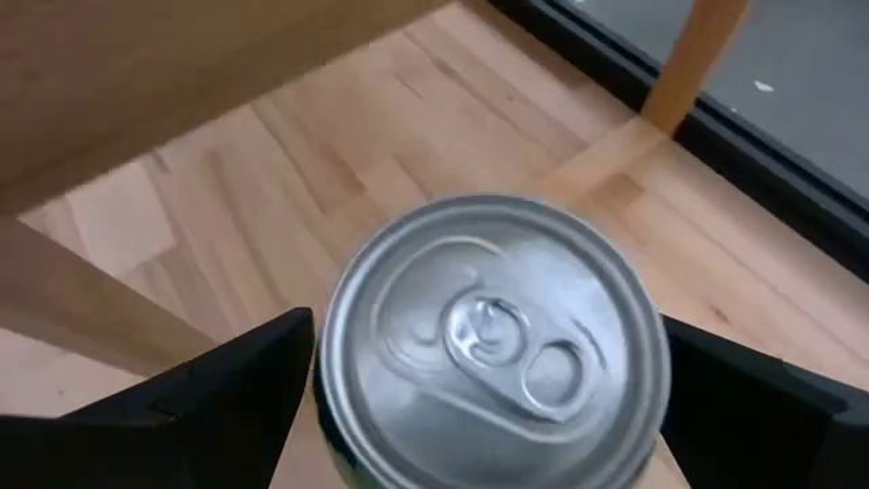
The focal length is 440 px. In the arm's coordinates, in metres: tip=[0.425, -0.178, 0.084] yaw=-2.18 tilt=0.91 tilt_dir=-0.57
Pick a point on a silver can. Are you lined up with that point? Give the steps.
Silver can: pixel (496, 338)
Where the gripper would land if lowered straight down: (472, 321)
Offset right in the image ≈ 0.001 m
Offset up in the image ≈ -0.017 m
Image right, in the arm's axes = (cos(yaw), sin(yaw)) = (cos(-2.18), sin(-2.18)) = (-0.572, -0.820)
Image up, in the arm's axes = (-sin(yaw), cos(yaw)) = (0.820, -0.572)
Move = offset right * image right + offset up * image up = 0.001 * (-0.572, -0.820) + (-0.017) * (0.820, -0.572) = (-0.015, 0.009) m
New position = tip + move = (0.425, -0.178) + (-0.015, 0.009) = (0.410, -0.169) m
Length of the move = sqrt((-0.015)^2 + 0.009^2) = 0.017 m
Lined up (within 0.02 m)? 0.017 < 0.02, so yes
